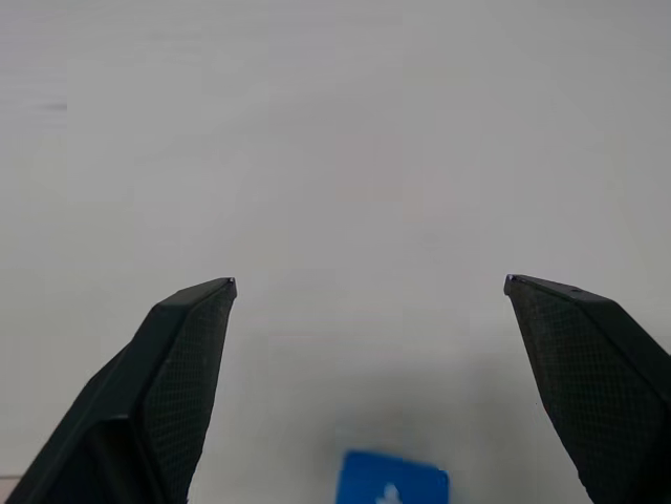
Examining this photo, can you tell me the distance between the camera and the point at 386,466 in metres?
0.12

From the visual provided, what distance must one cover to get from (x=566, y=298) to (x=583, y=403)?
0.062 feet

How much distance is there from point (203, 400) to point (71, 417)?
2.6 centimetres

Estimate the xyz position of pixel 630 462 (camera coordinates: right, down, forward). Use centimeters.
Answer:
(4.5, 3.2, 6.2)

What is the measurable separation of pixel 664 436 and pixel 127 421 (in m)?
0.07

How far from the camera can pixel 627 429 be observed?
0.06 meters

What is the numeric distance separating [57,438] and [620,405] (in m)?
0.08

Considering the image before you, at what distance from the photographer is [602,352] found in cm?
6.7

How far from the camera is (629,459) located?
0.203 ft

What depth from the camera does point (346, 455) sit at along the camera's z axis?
11.4 centimetres

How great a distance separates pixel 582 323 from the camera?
0.07 meters

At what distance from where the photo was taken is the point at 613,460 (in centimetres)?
6.5

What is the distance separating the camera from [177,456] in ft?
0.22

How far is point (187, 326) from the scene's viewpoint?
71 mm

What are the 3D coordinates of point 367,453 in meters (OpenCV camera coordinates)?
(0.011, 0.057, 0.116)

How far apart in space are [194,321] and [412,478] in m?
0.08

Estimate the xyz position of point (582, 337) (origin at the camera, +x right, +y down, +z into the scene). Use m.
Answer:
(0.045, 0.015, 0.073)
